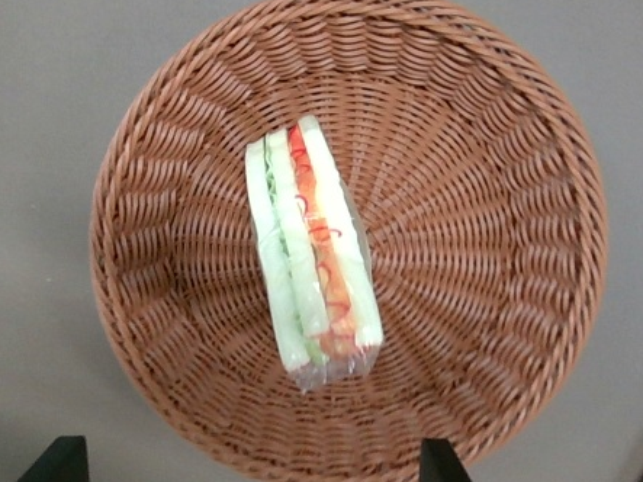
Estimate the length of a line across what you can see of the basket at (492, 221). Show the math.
True size ~ 28.9 cm
Edges: (90, 240), (605, 240)
Size in the image = 605 - 90 = 515 px
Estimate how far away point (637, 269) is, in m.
0.371
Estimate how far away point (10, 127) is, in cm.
36.4
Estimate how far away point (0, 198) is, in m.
0.372
